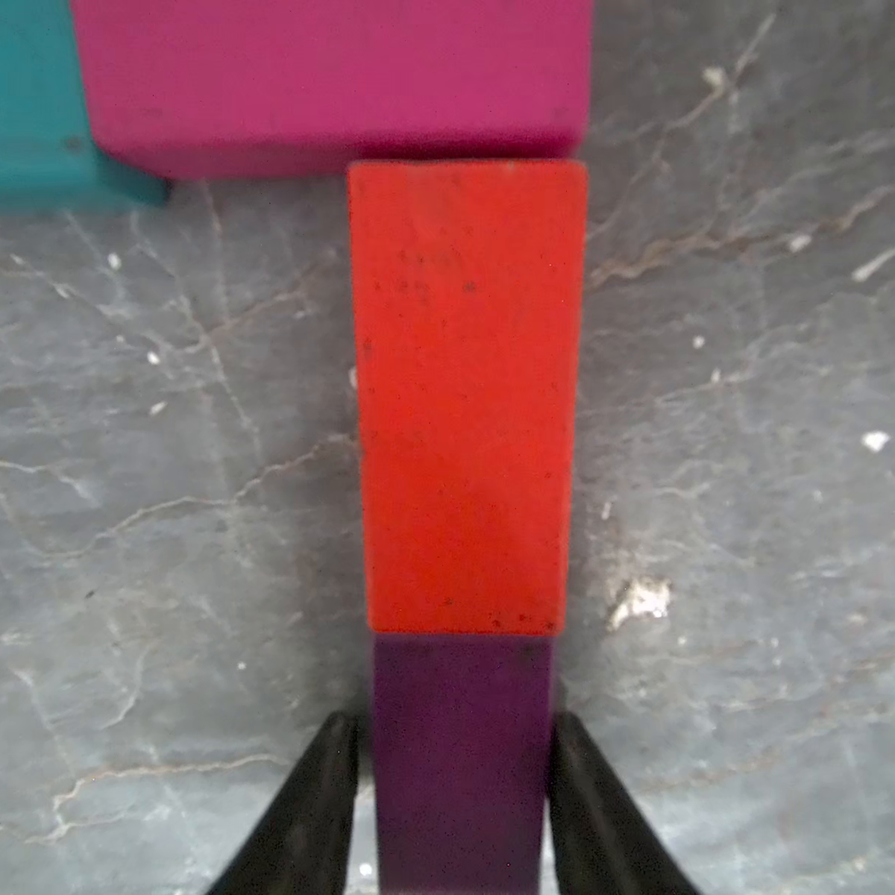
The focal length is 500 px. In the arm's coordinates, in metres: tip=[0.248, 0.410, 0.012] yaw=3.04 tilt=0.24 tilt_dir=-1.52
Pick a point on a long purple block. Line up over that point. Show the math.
Long purple block: at (463, 759)
Going straight down, the gripper lands at: (466, 734)
Gap right in the image: about -0.001 m
Gap up in the image: about 0.008 m, after correcting for the viewing angle (in raw pixels, the point is below the landing spot)
Image right, in the arm's axes = (cos(yaw), sin(yaw)) = (cos(3.04), sin(3.04)) = (-0.995, 0.101)
Image up, in the arm's axes = (-sin(yaw), cos(yaw)) = (-0.101, -0.995)
Move = gap right * image right + gap up * image up = -0.001 * (-0.995, 0.101) + 0.008 * (-0.101, -0.995) = (0.000, -0.008) m
Target = tip + move = (0.248, 0.410) + (0.000, -0.008) = (0.248, 0.402) m
Distance to move = sqrt(0.000^2 + (-0.008)^2) = 0.008 m
Lined up before the move (within 0.02 m)? 0.008 < 0.02, so yes
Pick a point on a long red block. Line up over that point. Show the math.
Long red block: at (463, 395)
Going straight down, the gripper lands at: (466, 734)
Gap right in the image: about 0.000 m
Gap up in the image: about 0.062 m
Image right, in the arm's axes = (cos(yaw), sin(yaw)) = (cos(3.04), sin(3.04)) = (-0.995, 0.101)
Image up, in the arm's axes = (-sin(yaw), cos(yaw)) = (-0.101, -0.995)
Move = gap right * image right + gap up * image up = 0.000 * (-0.995, 0.101) + 0.062 * (-0.101, -0.995) = (-0.006, -0.062) m
Target = tip + move = (0.248, 0.410) + (-0.006, -0.062) = (0.242, 0.348) m
Distance to move = sqrt((-0.006)^2 + (-0.062)^2) = 0.062 m
Lined up before the move (within 0.02 m)? 0.062 >= 0.02, so no
